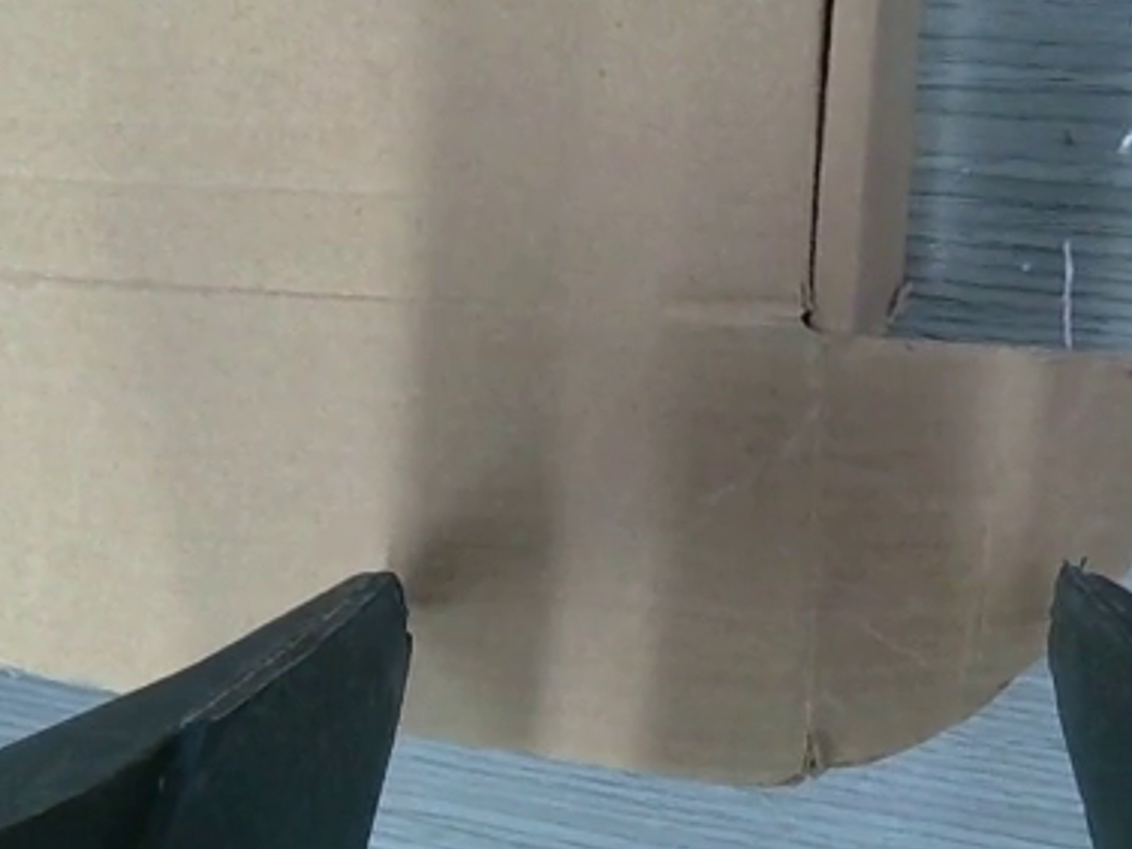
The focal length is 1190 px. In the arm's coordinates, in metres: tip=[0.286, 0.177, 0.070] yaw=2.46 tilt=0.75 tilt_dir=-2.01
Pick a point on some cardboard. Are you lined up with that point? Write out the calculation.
Cardboard: at (344, 143)
Spot straight below the gripper: (716, 591)
Gap right in the image ≈ -0.044 m
Gap up in the image ≈ 0.056 m
Image right, in the arm's axes = (cos(yaw), sin(yaw)) = (cos(2.46), sin(2.46)) = (-0.777, 0.630)
Image up, in the arm's axes = (-sin(yaw), cos(yaw)) = (-0.630, -0.777)
Move = gap right * image right + gap up * image up = -0.044 * (-0.777, 0.630) + 0.056 * (-0.630, -0.777) = (-0.001, -0.071) m
Target = tip + move = (0.286, 0.177) + (-0.001, -0.071) = (0.285, 0.106) m
Length of the move = sqrt((-0.001)^2 + (-0.071)^2) = 0.071 m
Lined up (within 0.02 m)? 0.071 >= 0.02, so no
